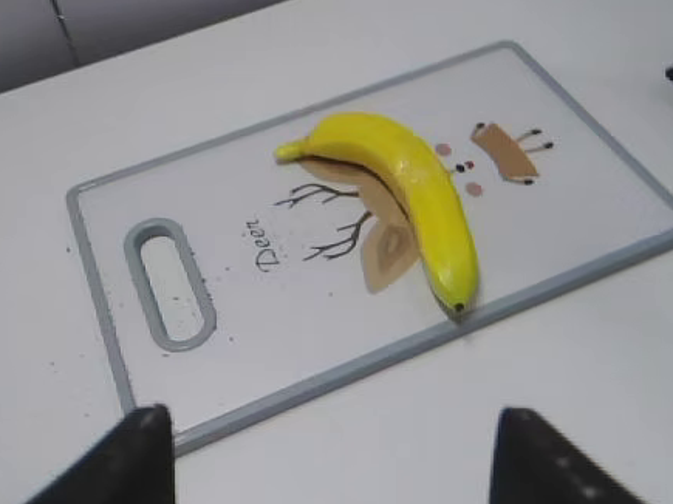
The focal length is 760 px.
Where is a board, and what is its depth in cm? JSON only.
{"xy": [257, 285], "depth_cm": 47.6}
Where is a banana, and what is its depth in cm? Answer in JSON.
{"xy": [378, 144], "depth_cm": 50.0}
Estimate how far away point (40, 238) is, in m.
0.52
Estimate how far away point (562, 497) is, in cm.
9.0
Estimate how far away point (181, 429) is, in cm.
41.9
